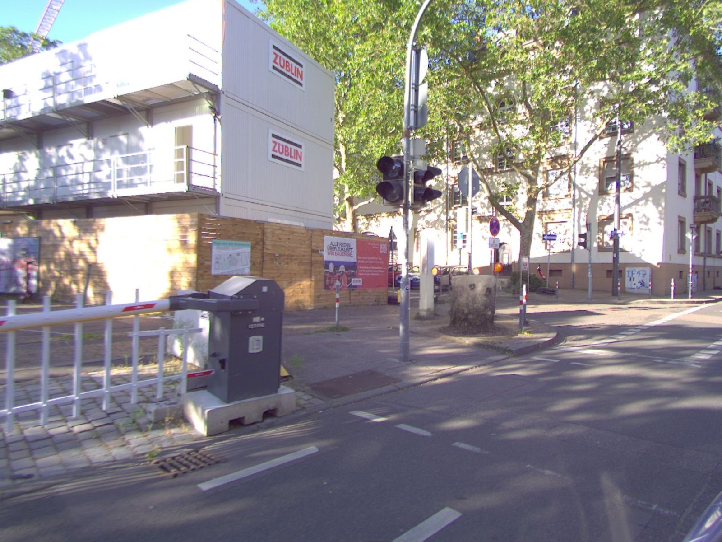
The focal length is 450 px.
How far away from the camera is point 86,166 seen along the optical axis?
15.8 m

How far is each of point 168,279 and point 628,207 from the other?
920 inches

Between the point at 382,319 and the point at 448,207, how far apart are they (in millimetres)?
22854

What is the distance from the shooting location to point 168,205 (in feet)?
45.4

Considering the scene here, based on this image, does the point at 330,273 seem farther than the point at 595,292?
No

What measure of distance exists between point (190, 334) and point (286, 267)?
29.2 ft

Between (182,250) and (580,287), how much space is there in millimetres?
21633

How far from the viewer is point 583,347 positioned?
8.53 meters

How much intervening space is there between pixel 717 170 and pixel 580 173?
13.8 m

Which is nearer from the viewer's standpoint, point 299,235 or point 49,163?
point 299,235

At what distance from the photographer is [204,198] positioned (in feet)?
43.1

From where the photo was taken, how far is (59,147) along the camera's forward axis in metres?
16.5

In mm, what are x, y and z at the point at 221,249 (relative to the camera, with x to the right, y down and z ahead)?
(-3519, -522, 11487)

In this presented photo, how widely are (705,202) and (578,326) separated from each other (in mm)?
24311

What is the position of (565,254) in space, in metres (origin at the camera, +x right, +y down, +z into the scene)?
(12.34, -0.92, 26.56)

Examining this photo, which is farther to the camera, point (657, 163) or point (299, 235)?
point (657, 163)

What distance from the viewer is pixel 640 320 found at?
12604 millimetres

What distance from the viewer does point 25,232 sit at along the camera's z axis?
605 inches

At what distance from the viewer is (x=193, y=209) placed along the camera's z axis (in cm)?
1332

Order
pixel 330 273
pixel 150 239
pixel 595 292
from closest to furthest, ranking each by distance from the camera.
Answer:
1. pixel 150 239
2. pixel 330 273
3. pixel 595 292

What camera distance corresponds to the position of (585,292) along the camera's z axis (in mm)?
22698

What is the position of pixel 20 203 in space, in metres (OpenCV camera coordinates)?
(-11.54, -2.22, 15.68)

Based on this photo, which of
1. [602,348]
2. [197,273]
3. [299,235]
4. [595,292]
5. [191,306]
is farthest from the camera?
[595,292]
